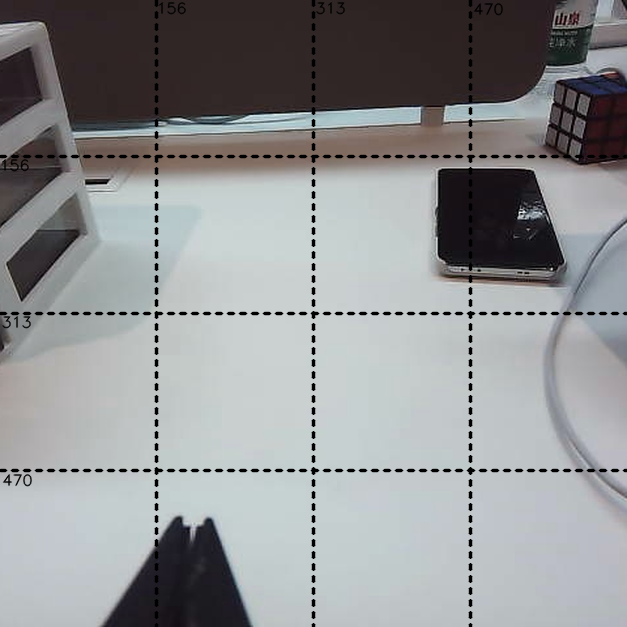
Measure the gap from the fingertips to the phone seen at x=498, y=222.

16 inches

